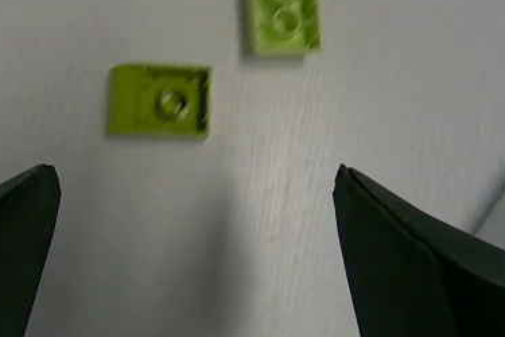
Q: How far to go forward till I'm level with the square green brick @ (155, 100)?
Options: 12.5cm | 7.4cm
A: 7.4cm
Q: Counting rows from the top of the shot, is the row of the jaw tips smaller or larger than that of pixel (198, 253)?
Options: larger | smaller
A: smaller
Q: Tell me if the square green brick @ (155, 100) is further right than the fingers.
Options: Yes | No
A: No
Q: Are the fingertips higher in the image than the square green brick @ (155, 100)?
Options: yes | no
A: no
